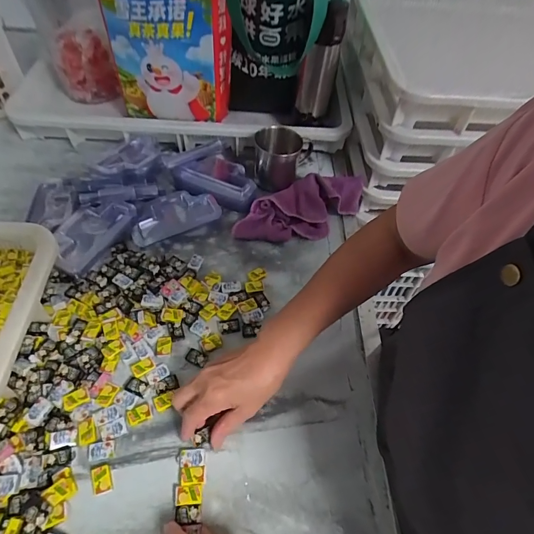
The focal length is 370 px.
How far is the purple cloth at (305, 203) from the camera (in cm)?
60.1
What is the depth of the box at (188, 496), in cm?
37.3
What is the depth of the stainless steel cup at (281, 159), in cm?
64.3
